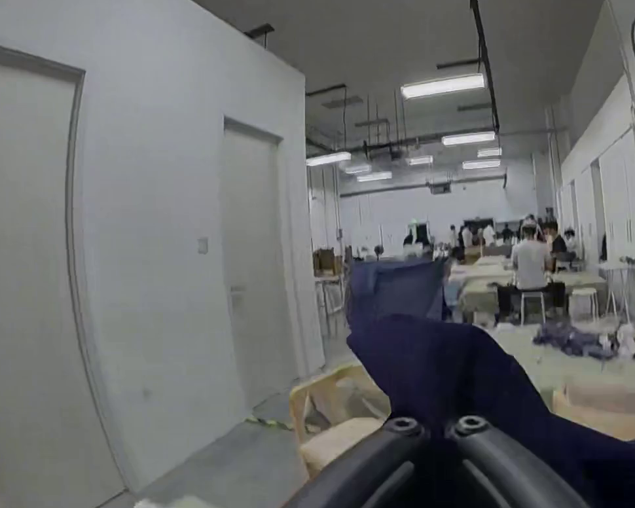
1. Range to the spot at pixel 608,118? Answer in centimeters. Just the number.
367.2
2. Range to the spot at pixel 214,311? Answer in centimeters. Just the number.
259.5
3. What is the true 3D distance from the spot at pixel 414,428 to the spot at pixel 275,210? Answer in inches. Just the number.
133.7
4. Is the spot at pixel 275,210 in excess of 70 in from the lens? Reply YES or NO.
YES
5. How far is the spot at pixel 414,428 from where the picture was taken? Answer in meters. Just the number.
0.088
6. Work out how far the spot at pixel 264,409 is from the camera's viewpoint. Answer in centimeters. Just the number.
289.3
